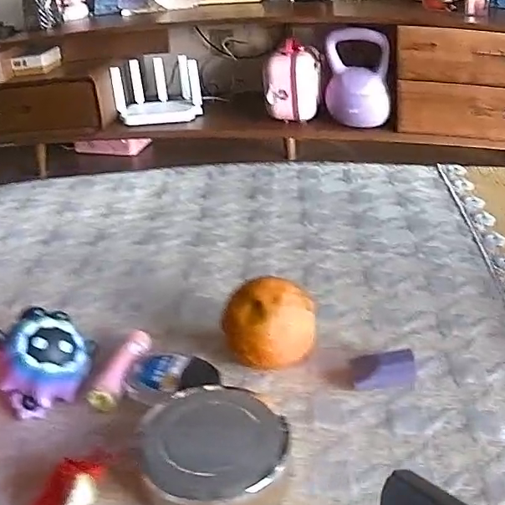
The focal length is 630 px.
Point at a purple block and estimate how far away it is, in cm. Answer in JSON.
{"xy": [392, 368], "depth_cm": 32.6}
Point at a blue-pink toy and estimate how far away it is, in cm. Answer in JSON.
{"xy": [43, 349], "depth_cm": 33.4}
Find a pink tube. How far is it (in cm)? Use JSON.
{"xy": [104, 395], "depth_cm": 34.4}
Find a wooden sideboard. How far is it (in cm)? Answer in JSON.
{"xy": [503, 81], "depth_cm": 132.5}
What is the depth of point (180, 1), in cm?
166.6
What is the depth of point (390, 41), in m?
1.39
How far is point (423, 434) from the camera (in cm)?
30.4
